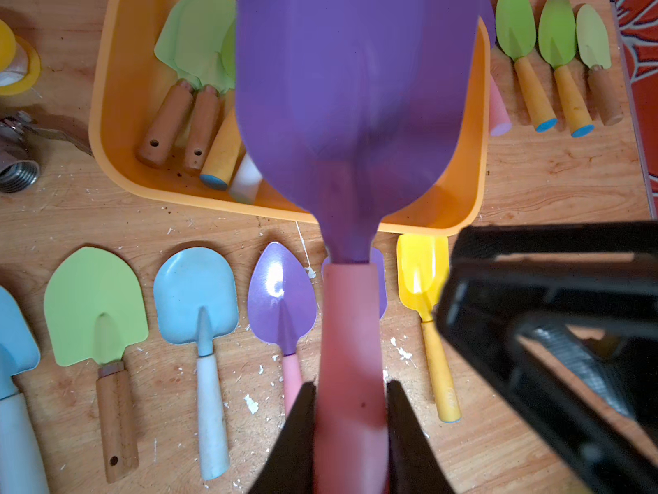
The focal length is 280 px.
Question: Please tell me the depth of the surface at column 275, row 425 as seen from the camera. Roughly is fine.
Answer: 0.31 meters

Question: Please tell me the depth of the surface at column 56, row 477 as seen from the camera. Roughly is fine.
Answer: 0.28 meters

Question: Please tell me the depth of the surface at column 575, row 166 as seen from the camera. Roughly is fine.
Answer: 0.39 meters

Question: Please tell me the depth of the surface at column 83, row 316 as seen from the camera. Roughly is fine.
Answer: 0.27 meters

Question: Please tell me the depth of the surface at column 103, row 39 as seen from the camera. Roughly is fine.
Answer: 0.23 meters

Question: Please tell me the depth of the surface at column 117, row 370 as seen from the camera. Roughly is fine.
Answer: 0.28 meters

